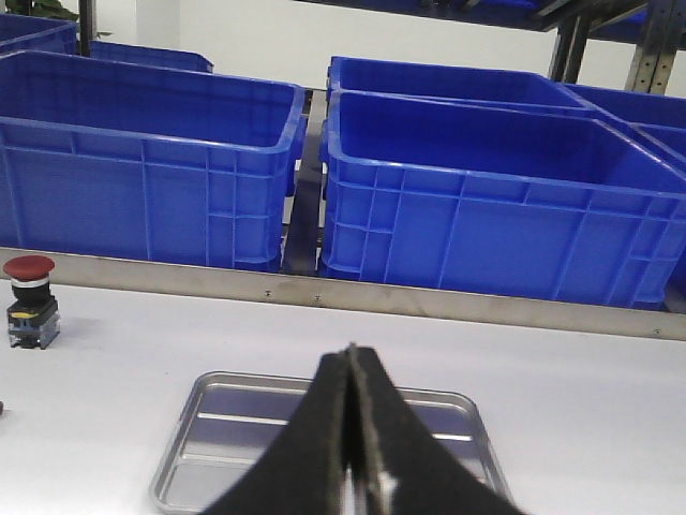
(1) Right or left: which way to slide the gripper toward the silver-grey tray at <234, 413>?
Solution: left
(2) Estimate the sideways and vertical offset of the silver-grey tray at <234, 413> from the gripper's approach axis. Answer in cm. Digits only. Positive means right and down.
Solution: -8.8, 19.9
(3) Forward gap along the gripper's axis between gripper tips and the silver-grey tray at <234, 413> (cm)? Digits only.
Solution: 24.6
